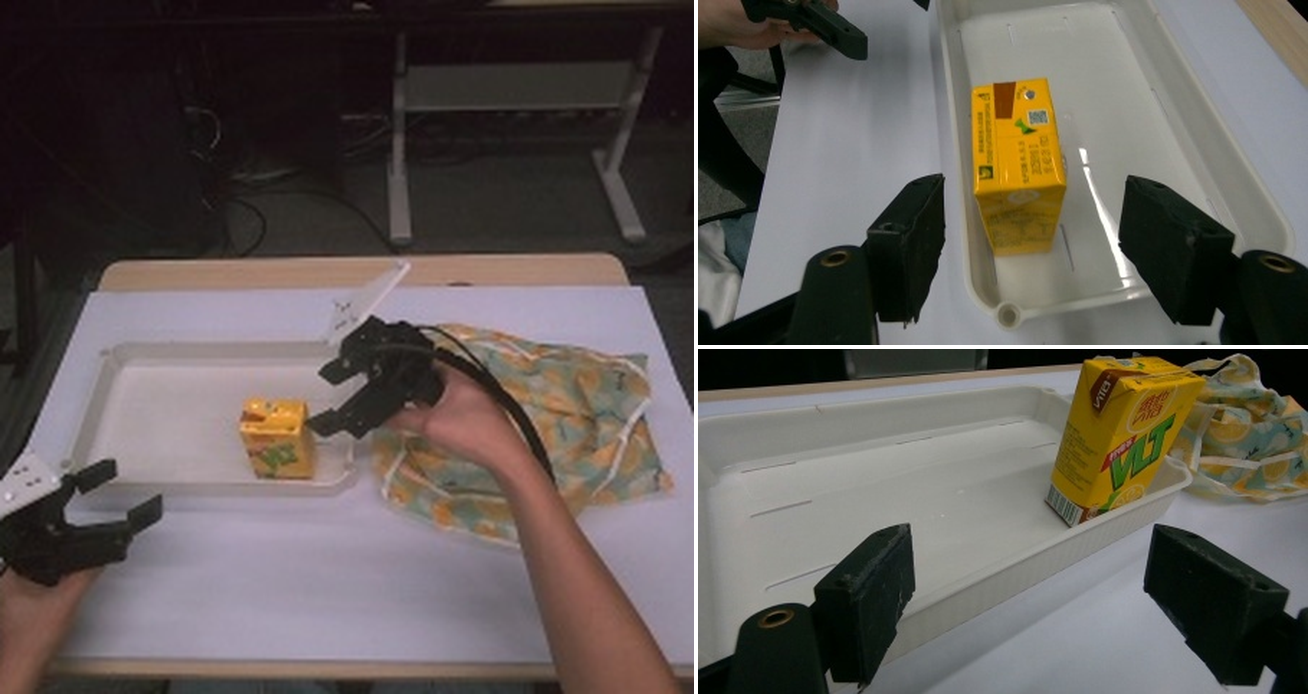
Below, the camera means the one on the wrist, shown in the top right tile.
[INFO] width (the box at x=1019, y=157): 40 mm
[INFO] the box at x=1019, y=157 distance from lens: 140 mm
